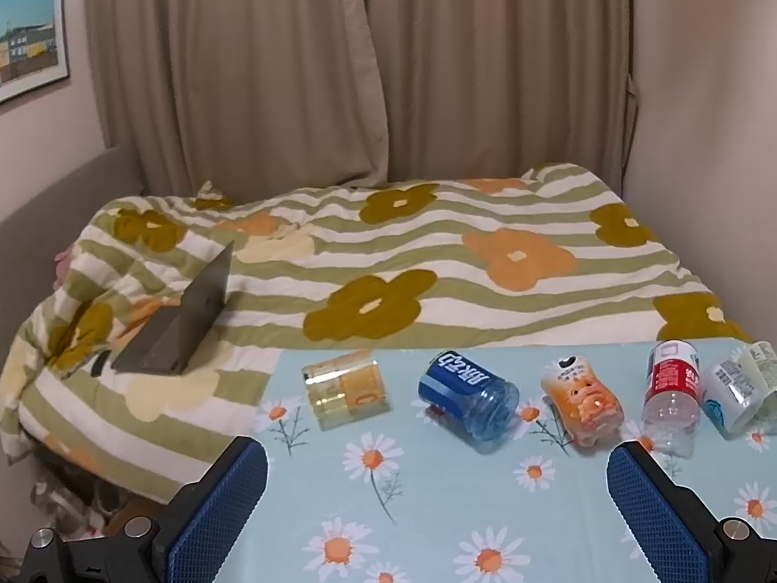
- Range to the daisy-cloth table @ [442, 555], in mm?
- 310 millimeters
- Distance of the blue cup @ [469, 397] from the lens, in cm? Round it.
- 38 centimeters
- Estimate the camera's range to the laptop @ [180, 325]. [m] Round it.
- 0.69 meters
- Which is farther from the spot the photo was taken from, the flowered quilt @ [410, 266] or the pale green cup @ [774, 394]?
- the flowered quilt
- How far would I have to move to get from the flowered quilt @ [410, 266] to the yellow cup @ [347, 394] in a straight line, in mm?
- 602 millimeters
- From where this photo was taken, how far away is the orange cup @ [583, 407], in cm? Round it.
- 37 centimeters
